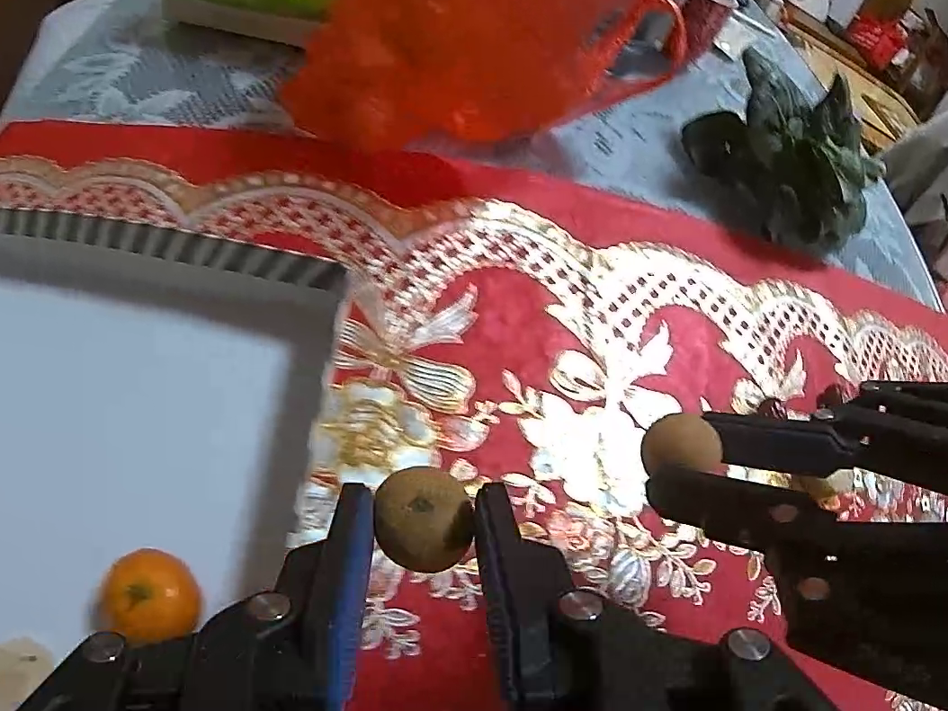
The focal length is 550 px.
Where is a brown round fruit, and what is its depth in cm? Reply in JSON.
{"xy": [420, 507], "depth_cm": 11.8}
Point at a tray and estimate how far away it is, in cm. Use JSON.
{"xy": [60, 394], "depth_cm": 19.7}
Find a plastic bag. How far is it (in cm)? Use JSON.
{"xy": [490, 8], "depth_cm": 22.0}
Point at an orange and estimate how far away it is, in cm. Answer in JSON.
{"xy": [150, 600], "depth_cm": 14.5}
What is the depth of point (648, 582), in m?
0.21
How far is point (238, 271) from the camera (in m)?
0.21
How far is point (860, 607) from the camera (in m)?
0.08
